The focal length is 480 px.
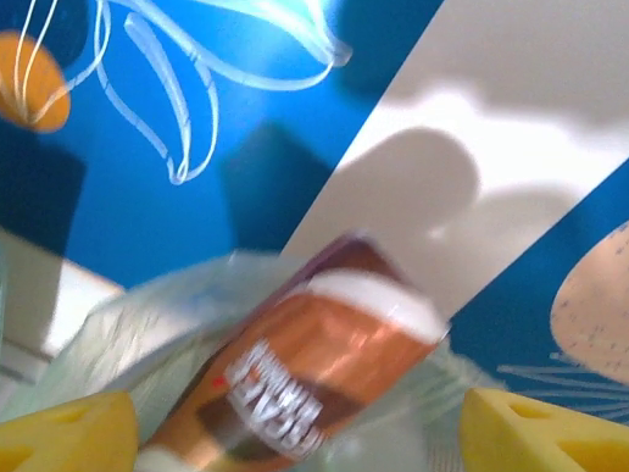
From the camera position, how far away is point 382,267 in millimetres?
171

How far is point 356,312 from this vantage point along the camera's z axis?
0.163 m

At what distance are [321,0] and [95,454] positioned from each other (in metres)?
0.214

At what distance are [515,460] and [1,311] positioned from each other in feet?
1.062

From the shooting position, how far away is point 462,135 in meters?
0.255

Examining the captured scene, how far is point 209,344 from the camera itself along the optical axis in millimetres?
193

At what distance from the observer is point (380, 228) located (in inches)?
11.74

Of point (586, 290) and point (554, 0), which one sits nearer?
point (554, 0)

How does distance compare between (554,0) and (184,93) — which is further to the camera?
(184,93)

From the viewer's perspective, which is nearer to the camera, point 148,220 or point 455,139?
point 455,139

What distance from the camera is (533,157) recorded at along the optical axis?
0.256m

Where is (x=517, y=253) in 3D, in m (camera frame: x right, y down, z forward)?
(0.121, 0.010, 0.293)

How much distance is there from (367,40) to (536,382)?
271mm

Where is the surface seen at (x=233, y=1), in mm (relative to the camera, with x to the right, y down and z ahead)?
(-40, -115, 232)

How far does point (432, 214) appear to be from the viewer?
0.286 meters

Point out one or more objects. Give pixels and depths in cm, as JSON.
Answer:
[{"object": "brownish bottle", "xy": [307, 370], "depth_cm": 16.4}]

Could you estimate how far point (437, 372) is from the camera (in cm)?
25.7

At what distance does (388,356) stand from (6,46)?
270 millimetres
